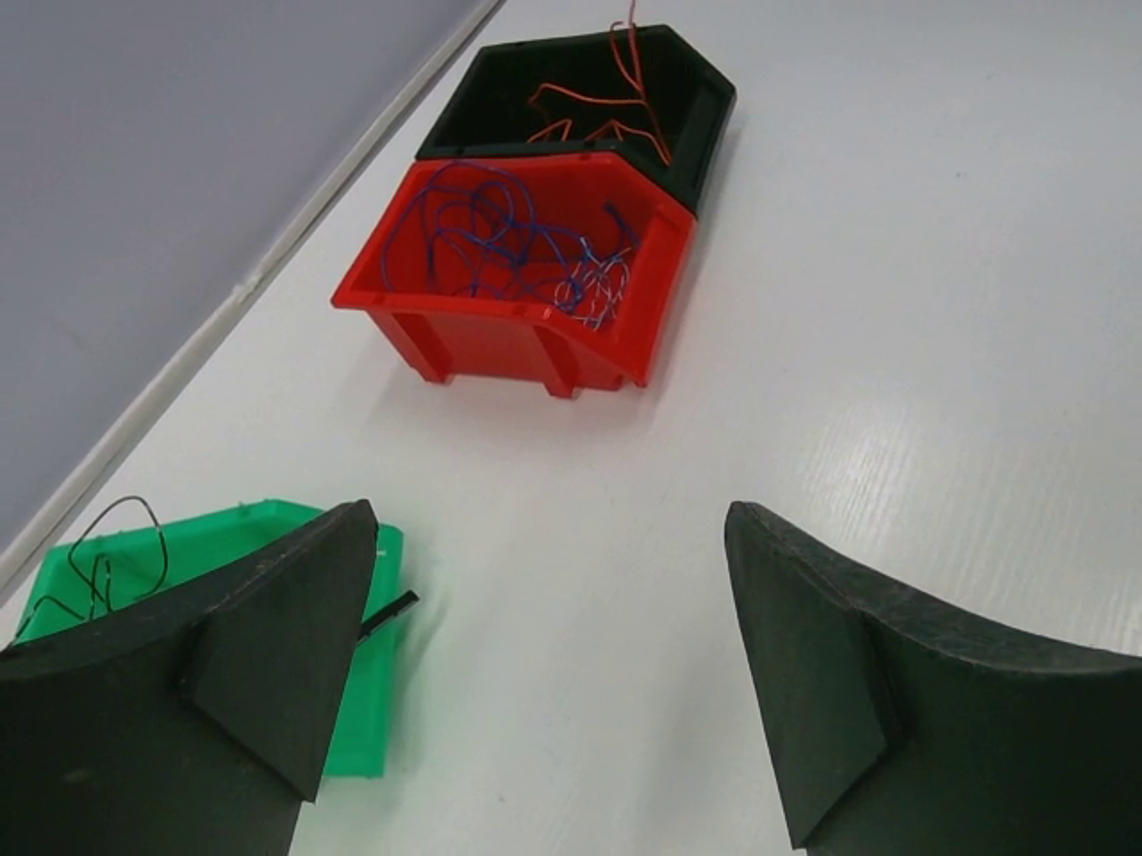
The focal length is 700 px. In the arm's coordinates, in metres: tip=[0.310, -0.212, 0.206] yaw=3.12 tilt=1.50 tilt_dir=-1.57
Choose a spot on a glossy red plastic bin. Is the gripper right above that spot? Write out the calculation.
Glossy red plastic bin: at (450, 334)
Spot straight below the gripper: (704, 715)
Offset right in the picture ≈ -0.114 m
Offset up in the picture ≈ 0.207 m
Picture right, in the arm's axes = (cos(yaw), sin(yaw)) = (cos(3.12), sin(3.12)) = (-1.000, 0.022)
Picture up, in the arm's axes = (-sin(yaw), cos(yaw)) = (-0.022, -1.000)
Move = offset right · picture right + offset up · picture up = -0.114 · (-1.000, 0.022) + 0.207 · (-0.022, -1.000) = (0.109, -0.210) m
Goal = tip + move = (0.310, -0.212) + (0.109, -0.210) = (0.419, -0.422) m
Length of the move = √(0.109² + (-0.210)²) = 0.237 m
Lined up (within 0.02 m)? 0.237 ≥ 0.02, so no
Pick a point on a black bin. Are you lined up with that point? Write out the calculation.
Black bin: at (489, 120)
Spot straight below the gripper: (704, 715)
Offset right in the picture ≈ -0.098 m
Offset up in the picture ≈ 0.398 m
Picture right, in the arm's axes = (cos(yaw), sin(yaw)) = (cos(3.12), sin(3.12)) = (-1.000, 0.022)
Picture up, in the arm's axes = (-sin(yaw), cos(yaw)) = (-0.022, -1.000)
Move = offset right · picture right + offset up · picture up = -0.098 · (-1.000, 0.022) + 0.398 · (-0.022, -1.000) = (0.089, -0.400) m
Goal = tip + move = (0.310, -0.212) + (0.089, -0.400) = (0.399, -0.612) m
Length of the move = √(0.089² + (-0.400)²) = 0.410 m
Lined up (within 0.02 m)? 0.410 ≥ 0.02, so no
